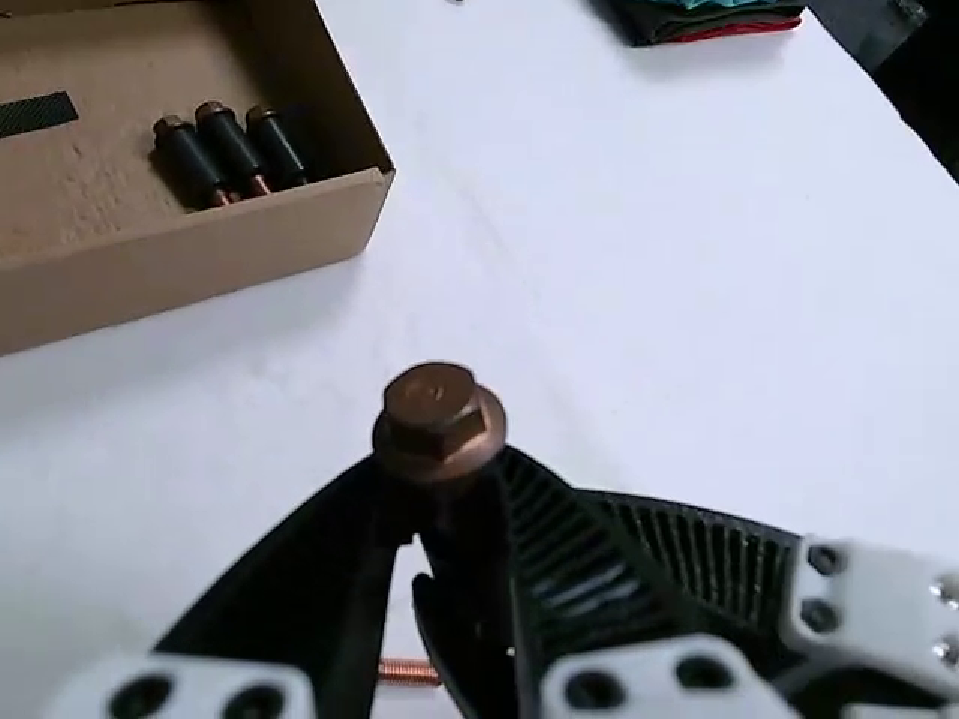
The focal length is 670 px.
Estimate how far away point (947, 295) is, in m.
0.463
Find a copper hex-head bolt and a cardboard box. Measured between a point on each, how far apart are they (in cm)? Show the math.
Copper hex-head bolt: pixel (441, 423), depth ≈ 11.1 cm
Cardboard box: pixel (101, 246), depth ≈ 24.5 cm
Offset across the image ≈ 14.0 cm
Depth offset = 24.5 - 11.1 = 13.4 cm
Total distance = sqrt(offset across the image^2 + depth offset^2) = sqrt(14.0^2 + 13.4^2) = 19.4 cm
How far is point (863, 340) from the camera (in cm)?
42.3
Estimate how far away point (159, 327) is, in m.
0.305
